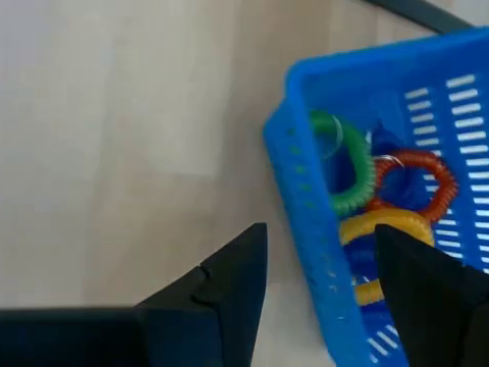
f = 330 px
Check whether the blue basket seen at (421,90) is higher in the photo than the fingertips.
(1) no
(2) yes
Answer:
2
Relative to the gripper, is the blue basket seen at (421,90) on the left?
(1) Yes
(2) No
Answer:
2
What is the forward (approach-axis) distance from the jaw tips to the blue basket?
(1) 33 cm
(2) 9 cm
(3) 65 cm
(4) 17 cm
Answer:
2
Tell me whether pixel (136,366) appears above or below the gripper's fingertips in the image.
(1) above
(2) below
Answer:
2
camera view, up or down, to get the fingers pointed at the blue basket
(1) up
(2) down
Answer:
1
